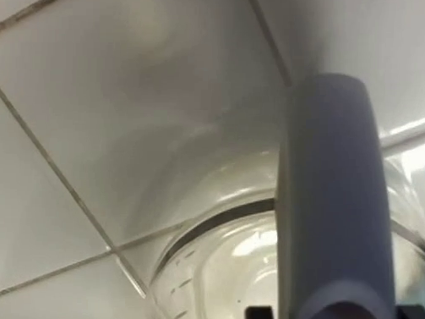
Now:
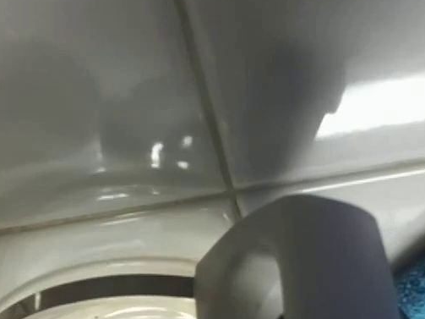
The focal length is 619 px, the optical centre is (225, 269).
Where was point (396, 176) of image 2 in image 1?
out of view
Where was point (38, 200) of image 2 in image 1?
[184, 199]
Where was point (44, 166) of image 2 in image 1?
[186, 171]
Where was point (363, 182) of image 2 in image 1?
out of view
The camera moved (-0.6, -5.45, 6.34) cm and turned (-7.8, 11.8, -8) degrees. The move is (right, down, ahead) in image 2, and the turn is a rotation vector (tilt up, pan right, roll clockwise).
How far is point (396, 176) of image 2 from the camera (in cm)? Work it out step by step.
In image 1: out of view, so can't triangulate
Depth ≈ 20.4 cm
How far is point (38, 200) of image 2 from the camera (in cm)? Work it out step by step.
In image 1: (184, 199)
Lens distortion: small
Corrected for the turn = (184, 199) rotated by (7.8, -11.8, 8) degrees = (67, 93)
Parallax in y = 93 − 200 = -107 px
Pixels from centre = 93 − 269 = -176 px
Depth = (focal length × move down − pixels from centre × move ahead) / parallax = (619 × (-5.45) − (-176) × 6.34) / (-107) = (-3373.55 − (-1115.84)) / (-107) = -2257.71 / (-107) = 21.1 cm
